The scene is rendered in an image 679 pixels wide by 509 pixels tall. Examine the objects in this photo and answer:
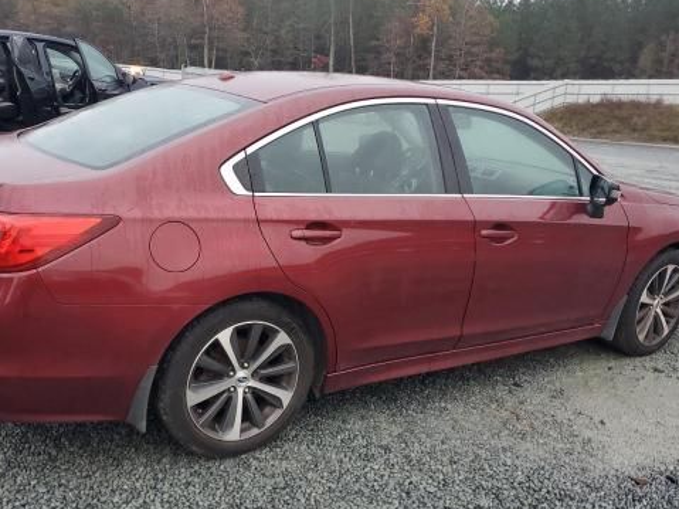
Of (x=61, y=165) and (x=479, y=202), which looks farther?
(x=479, y=202)

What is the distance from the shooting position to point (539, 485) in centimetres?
277

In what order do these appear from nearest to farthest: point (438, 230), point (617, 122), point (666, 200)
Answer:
1. point (438, 230)
2. point (666, 200)
3. point (617, 122)

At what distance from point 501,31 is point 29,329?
233ft

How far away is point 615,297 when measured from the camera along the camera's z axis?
3952mm

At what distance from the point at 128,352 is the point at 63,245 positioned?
447 millimetres

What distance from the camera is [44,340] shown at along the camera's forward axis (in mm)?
2251

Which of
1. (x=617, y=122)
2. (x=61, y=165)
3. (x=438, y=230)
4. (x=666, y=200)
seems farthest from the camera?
(x=617, y=122)

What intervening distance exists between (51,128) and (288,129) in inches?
49.0

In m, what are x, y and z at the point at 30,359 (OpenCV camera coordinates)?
(-1.08, 0.37, 2.27)

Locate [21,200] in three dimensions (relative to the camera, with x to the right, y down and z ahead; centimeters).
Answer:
(-109, -18, 224)

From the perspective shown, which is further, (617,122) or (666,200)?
(617,122)

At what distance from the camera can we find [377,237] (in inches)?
113

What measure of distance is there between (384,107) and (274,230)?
35.3 inches

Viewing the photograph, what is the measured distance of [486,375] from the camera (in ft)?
12.5

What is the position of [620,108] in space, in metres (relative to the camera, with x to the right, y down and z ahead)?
(11.33, -5.90, 27.73)

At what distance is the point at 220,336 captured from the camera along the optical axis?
2564mm

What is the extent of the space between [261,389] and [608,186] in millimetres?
2195

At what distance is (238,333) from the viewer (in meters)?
2.63

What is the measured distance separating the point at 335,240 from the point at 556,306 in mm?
1515

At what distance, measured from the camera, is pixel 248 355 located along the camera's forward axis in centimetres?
269

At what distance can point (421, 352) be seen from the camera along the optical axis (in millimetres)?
3202

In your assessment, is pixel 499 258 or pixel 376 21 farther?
pixel 376 21
